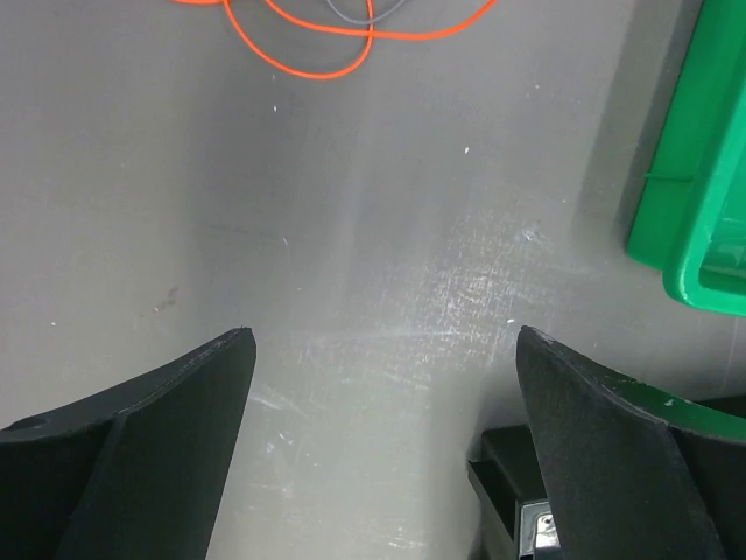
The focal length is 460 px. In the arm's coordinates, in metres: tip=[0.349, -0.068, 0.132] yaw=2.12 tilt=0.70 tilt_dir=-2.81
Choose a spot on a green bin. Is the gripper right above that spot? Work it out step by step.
Green bin: pixel (699, 175)
Spot straight below the gripper: (348, 277)
Gap right in the picture ≈ 0.164 m
Gap up in the picture ≈ 0.054 m
Picture right, in the arm's axes = (cos(yaw), sin(yaw)) = (cos(2.12), sin(2.12)) = (-0.522, 0.853)
Picture up, in the arm's axes = (-sin(yaw), cos(yaw)) = (-0.853, -0.522)
Move = gap right × picture right + gap up × picture up = 0.164 × (-0.522, 0.853) + 0.054 × (-0.853, -0.522) = (-0.132, 0.112) m
New position = tip + move = (0.349, -0.068) + (-0.132, 0.112) = (0.217, 0.044) m
Length of the move = √((-0.132)² + 0.112²) = 0.173 m
Lined up (within 0.02 m)? 0.173 ≥ 0.02, so no
